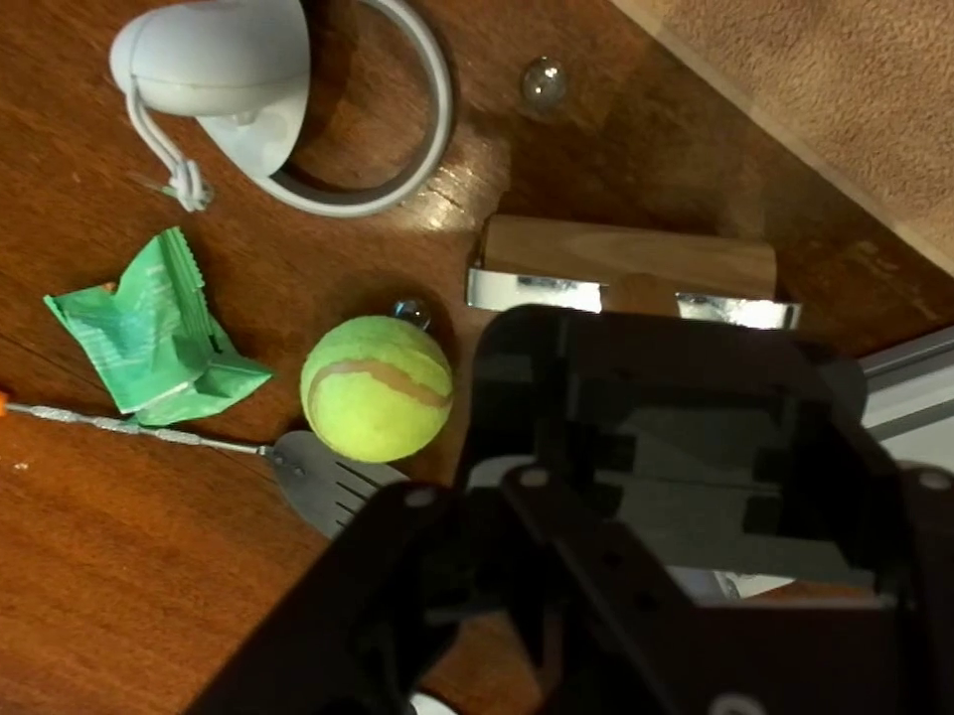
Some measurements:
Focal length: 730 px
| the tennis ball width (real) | 6.2 cm. |
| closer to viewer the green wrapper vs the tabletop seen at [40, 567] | The green wrapper. |
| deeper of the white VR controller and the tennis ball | The tennis ball. |
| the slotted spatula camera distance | 35.1 cm. |
